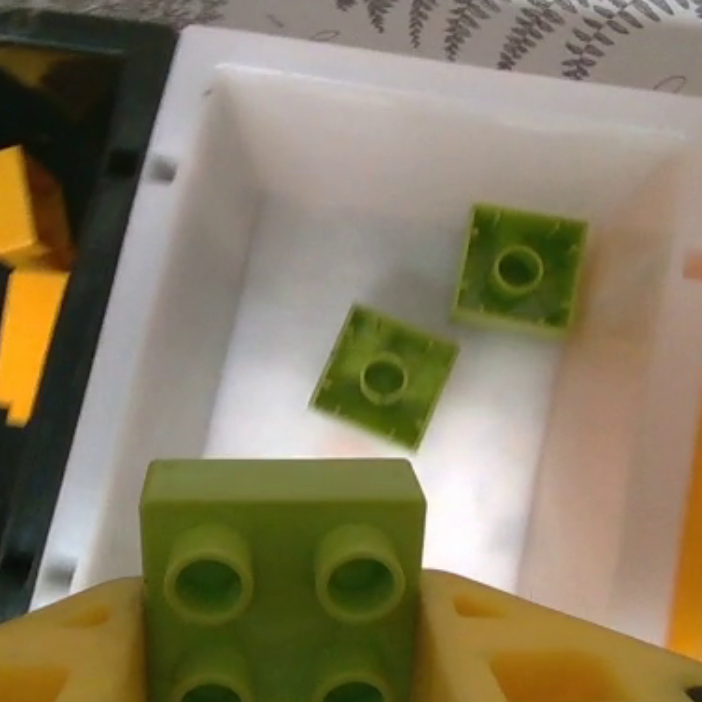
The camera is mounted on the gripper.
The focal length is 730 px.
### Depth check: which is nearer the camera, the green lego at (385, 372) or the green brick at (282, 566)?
The green brick

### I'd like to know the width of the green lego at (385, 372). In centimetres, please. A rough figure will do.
About 3 centimetres

